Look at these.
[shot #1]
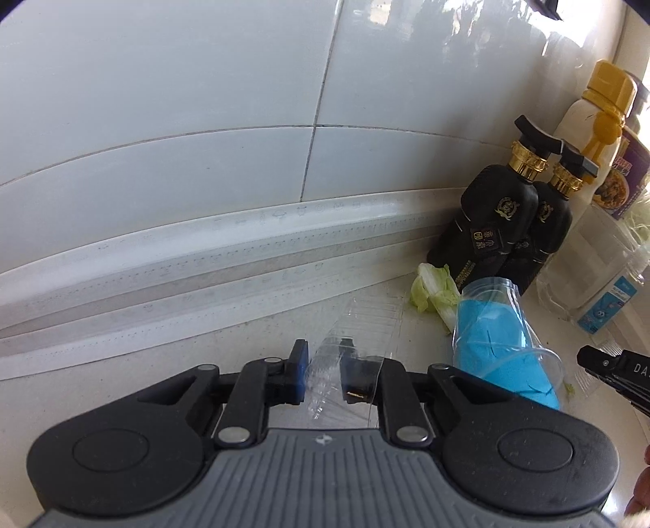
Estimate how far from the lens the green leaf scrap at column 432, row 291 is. 0.205 m
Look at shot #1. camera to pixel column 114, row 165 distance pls 0.102 m
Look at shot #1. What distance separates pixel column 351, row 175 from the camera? 0.179 m
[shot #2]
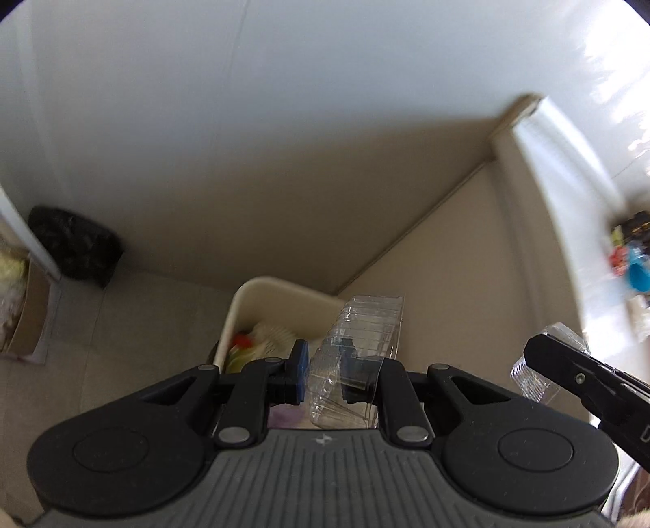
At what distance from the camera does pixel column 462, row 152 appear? 0.330 m
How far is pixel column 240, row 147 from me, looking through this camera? 0.352 m
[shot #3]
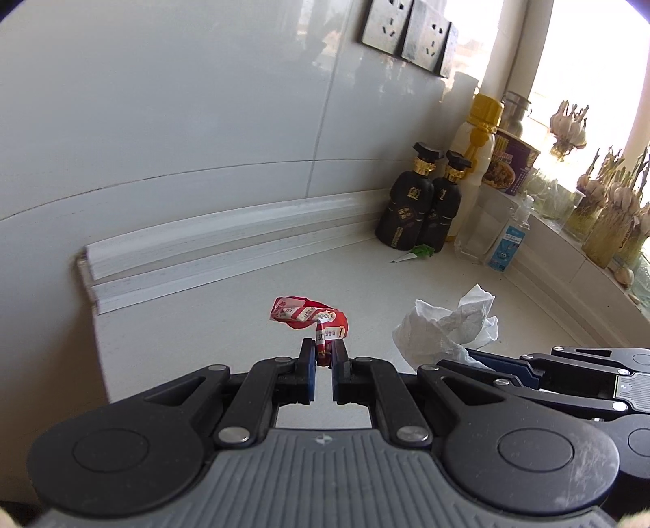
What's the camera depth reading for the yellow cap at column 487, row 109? 0.329 m
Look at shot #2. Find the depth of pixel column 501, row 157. 0.286 m
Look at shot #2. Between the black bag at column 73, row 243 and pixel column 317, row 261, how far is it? 0.560 m
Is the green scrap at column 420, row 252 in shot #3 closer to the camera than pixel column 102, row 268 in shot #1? no
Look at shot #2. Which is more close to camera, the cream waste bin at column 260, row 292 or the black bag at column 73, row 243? the cream waste bin
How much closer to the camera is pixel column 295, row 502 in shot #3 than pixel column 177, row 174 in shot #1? 0.082 m
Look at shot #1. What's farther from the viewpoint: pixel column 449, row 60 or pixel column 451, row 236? pixel column 451, row 236
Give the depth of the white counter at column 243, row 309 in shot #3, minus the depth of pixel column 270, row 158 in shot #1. 0.129 m
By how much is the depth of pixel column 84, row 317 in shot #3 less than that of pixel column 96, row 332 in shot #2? 0.351 m
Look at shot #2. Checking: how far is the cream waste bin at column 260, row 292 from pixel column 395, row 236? 0.258 m
